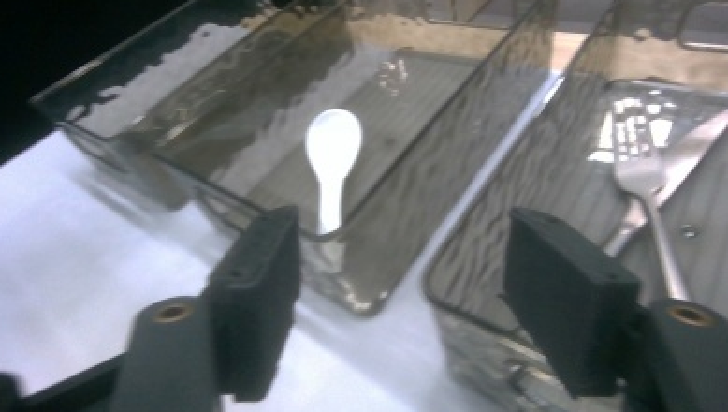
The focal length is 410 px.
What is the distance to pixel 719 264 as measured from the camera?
198 mm

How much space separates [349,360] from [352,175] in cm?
13.7

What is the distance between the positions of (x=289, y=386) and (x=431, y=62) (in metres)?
0.301

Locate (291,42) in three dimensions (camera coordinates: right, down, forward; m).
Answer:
(-0.055, -0.123, 0.306)

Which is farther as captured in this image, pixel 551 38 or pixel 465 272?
pixel 551 38

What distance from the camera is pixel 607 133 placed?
27.1cm

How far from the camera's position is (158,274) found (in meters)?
0.285

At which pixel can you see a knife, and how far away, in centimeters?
[693, 147], 24.7 centimeters

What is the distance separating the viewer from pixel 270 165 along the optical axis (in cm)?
32.6

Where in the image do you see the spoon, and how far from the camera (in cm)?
(332, 161), 29.4 cm

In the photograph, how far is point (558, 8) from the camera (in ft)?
0.969

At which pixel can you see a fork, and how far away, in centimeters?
(650, 193), 23.2 centimeters

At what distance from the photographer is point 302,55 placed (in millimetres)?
317

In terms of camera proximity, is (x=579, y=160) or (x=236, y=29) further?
(x=236, y=29)

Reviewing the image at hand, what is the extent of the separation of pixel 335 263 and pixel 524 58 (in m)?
0.195

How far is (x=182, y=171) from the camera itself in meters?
0.226

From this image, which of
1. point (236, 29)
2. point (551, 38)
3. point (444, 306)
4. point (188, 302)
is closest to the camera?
point (188, 302)

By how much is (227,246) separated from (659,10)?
0.325 meters

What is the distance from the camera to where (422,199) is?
22.0cm

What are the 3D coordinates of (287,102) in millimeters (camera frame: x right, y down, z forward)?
(-60, -81, 319)
